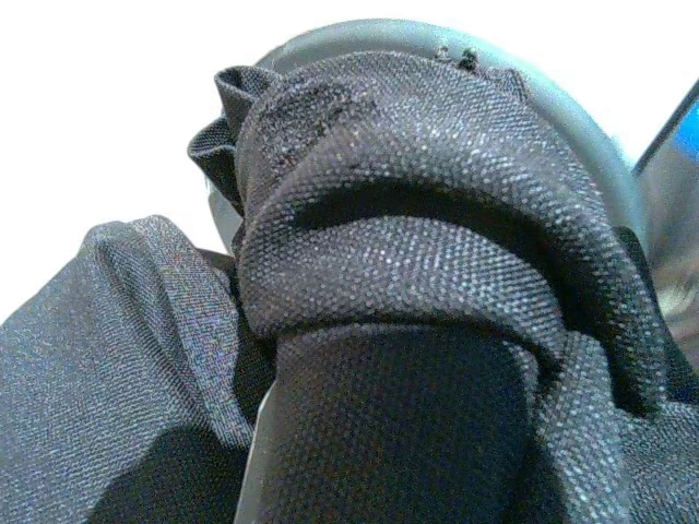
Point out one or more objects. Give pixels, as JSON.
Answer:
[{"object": "black cloth", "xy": [415, 306]}]

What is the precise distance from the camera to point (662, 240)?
0.32m

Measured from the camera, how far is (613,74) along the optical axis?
10.91 inches

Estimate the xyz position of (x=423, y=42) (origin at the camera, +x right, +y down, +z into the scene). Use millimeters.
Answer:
(48, -141, 264)

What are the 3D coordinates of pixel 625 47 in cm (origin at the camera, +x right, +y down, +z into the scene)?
(17.9, -14.1, 27.0)

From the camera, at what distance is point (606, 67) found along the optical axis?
10.86 inches

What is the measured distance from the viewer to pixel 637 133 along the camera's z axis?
292 mm

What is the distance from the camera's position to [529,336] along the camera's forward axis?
0.07 m

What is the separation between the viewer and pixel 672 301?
0.33 metres

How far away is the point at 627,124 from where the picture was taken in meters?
0.29

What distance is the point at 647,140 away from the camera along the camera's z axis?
0.962 ft
